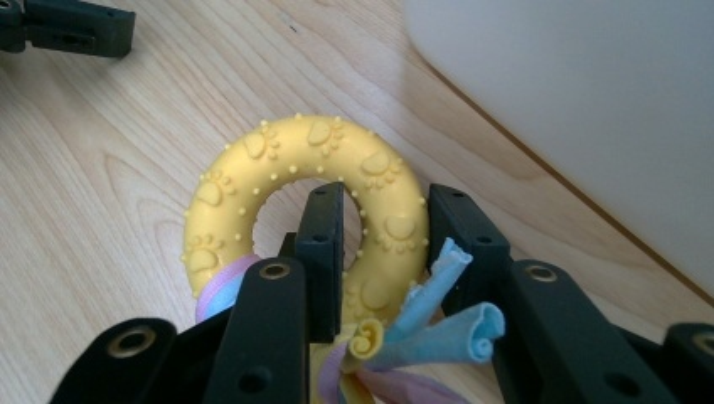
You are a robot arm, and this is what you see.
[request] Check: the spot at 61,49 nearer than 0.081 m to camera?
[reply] No.
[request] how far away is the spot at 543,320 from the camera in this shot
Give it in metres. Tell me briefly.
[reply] It's 0.059 m away.
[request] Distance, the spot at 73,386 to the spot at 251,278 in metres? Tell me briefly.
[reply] Around 0.030 m.
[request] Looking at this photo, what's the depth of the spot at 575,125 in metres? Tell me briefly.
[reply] About 0.113 m from the camera.
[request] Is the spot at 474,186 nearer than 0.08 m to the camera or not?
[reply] No.
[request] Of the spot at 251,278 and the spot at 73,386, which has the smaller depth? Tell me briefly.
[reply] Pretty sure it's the spot at 73,386.
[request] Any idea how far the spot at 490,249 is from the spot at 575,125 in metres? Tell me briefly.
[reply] About 0.065 m.
